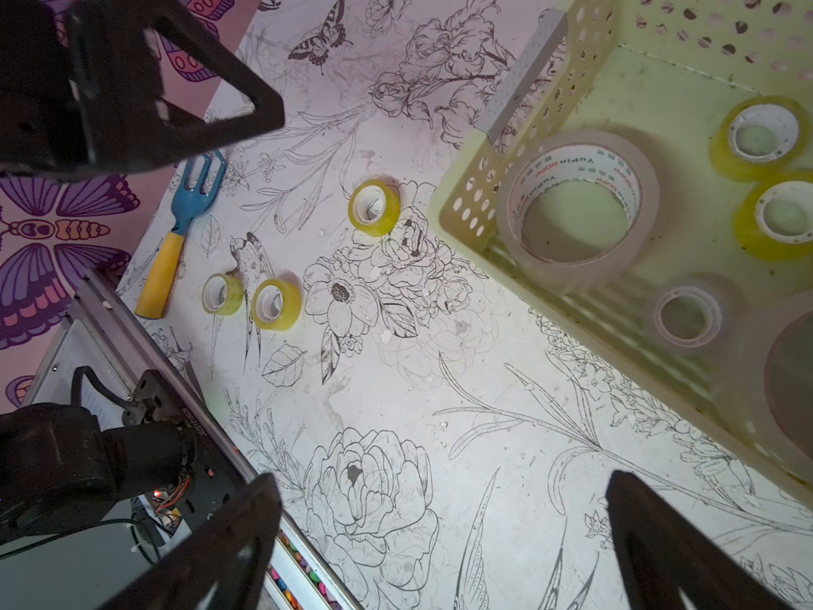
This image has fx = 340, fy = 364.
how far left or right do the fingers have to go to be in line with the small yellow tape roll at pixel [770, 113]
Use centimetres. 20.4 to the right
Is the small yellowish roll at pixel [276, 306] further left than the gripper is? Yep.
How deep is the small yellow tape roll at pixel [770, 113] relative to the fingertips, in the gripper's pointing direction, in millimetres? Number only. 181
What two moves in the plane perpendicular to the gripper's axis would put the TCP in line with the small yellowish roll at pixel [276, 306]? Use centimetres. 17.8 to the left, then 7.7 down
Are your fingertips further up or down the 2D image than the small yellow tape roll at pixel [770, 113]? Down.
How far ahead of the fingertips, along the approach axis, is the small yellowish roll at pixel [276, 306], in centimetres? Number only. 25.2
